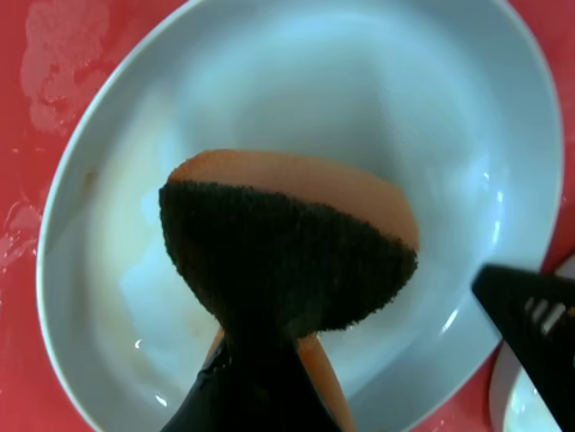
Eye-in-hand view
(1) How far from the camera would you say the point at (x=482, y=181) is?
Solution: 164mm.
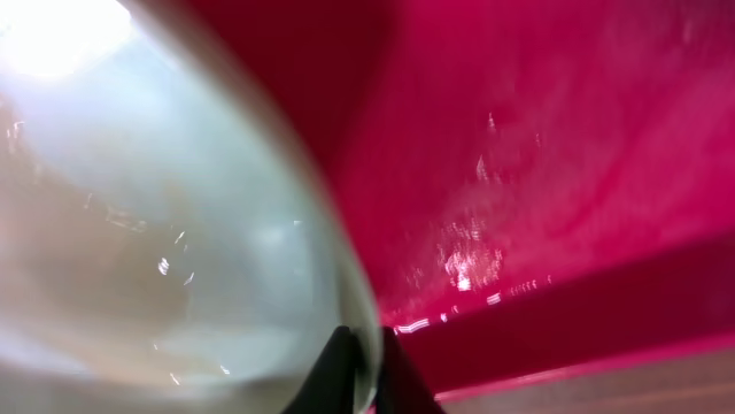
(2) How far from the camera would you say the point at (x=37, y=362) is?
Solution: 126mm.
